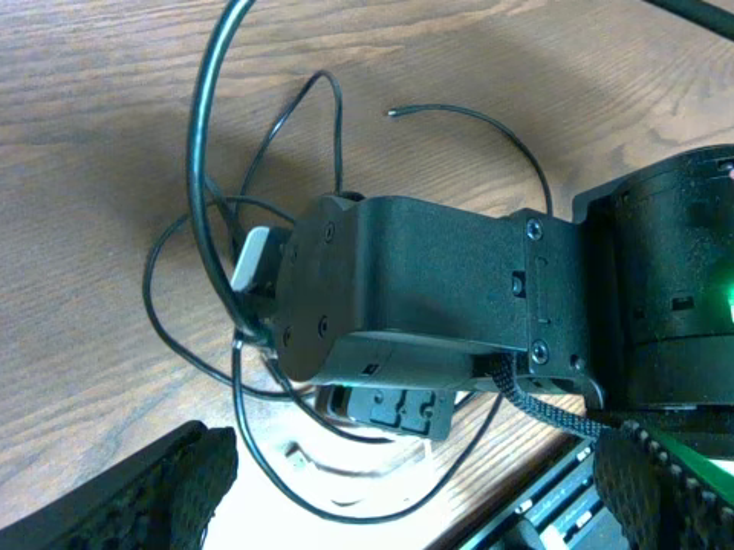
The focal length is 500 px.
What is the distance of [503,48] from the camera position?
506mm

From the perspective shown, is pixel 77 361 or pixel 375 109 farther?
pixel 375 109

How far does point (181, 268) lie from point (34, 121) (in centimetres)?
14.3

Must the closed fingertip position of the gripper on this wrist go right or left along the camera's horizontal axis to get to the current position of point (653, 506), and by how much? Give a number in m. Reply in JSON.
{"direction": "right", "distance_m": 0.038}

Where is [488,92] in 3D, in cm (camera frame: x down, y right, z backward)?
(-18.3, 12.2, -48.6)

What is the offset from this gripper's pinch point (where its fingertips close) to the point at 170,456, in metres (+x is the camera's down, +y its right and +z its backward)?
(-0.005, -0.041, 0.012)

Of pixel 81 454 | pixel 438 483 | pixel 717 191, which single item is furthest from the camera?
pixel 438 483

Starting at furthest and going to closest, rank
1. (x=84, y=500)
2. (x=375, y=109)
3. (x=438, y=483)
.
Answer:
(x=375, y=109) > (x=438, y=483) > (x=84, y=500)

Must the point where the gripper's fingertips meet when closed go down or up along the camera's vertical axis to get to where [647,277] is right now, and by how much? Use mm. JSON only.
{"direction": "up", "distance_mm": 33}

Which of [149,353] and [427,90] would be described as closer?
[149,353]

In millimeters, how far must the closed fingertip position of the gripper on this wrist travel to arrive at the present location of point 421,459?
309

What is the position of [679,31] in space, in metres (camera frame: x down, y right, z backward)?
(-0.315, 0.403, -0.596)

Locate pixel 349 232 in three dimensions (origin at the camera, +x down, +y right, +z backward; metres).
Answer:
(-0.011, -0.004, -0.137)

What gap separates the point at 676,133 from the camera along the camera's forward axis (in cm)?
54.7

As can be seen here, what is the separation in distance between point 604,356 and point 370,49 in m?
0.397

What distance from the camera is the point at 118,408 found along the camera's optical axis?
341mm

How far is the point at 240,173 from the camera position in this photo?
401 mm

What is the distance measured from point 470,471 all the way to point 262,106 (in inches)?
13.44

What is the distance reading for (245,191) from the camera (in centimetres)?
39.8

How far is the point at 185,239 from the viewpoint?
1.241 feet

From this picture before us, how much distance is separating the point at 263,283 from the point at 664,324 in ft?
0.540

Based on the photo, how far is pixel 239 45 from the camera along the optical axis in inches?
16.82

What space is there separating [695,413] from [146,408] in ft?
1.065

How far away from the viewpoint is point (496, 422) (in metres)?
0.404

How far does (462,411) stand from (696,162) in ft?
1.012

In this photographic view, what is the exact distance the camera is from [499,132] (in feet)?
1.567

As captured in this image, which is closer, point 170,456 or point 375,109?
point 170,456
